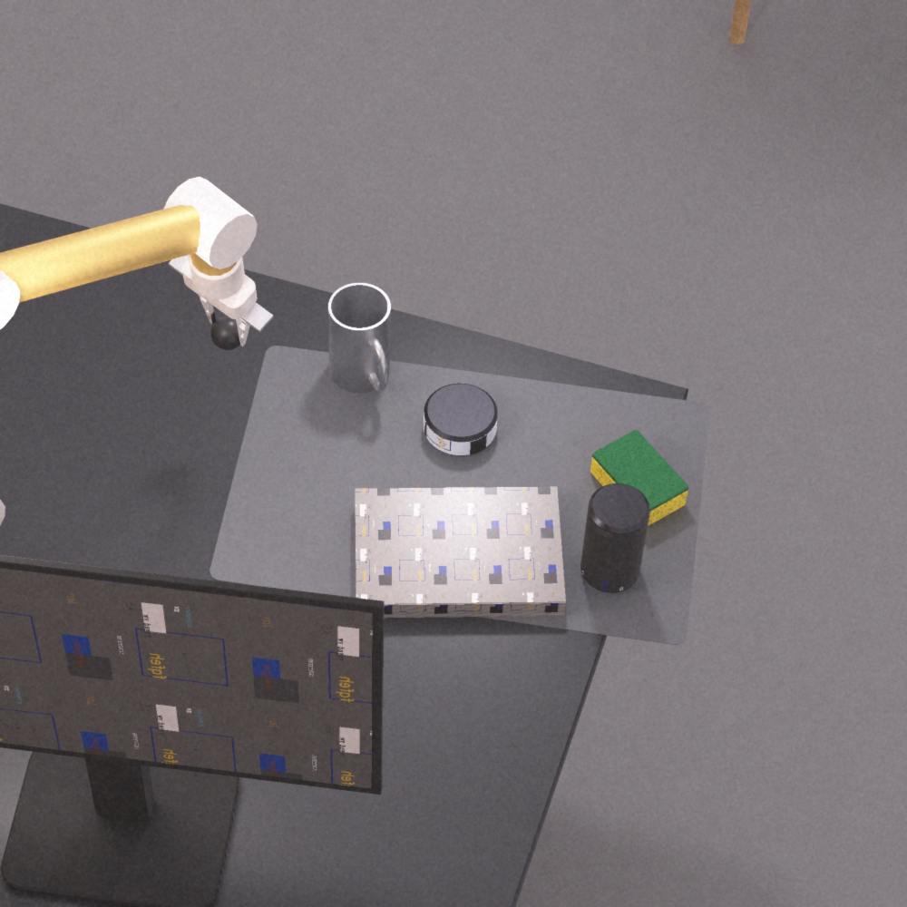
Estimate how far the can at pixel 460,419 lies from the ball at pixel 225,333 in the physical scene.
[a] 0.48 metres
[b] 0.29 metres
[b] 0.29 metres

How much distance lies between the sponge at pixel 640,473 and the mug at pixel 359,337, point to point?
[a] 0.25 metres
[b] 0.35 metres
[b] 0.35 metres

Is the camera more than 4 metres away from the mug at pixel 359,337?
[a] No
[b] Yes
[a] No

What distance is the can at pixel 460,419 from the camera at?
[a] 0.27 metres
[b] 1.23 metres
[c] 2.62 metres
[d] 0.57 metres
[c] 2.62 metres

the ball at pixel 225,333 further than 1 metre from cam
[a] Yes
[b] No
[a] Yes

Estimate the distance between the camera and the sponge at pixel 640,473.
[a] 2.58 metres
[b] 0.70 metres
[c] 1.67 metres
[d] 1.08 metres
[a] 2.58 metres

